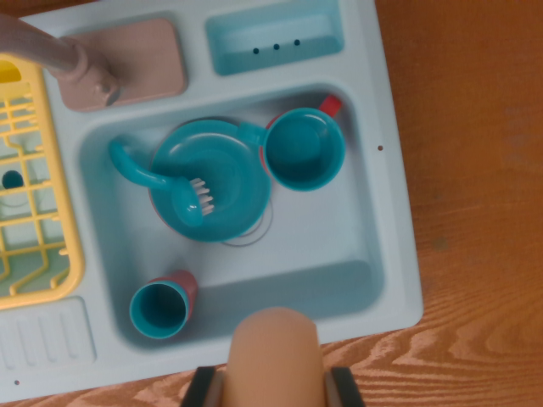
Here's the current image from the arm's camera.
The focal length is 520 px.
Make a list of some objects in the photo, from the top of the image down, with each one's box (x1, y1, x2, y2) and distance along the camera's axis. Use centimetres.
1. light blue toy sink: [0, 0, 423, 402]; 43.3 cm
2. yellow dish rack: [0, 54, 84, 309]; 43.0 cm
3. teal cup: [237, 108, 345, 192]; 40.2 cm
4. teal plate: [149, 120, 271, 243]; 42.1 cm
5. teal cup: [130, 270, 198, 339]; 41.0 cm

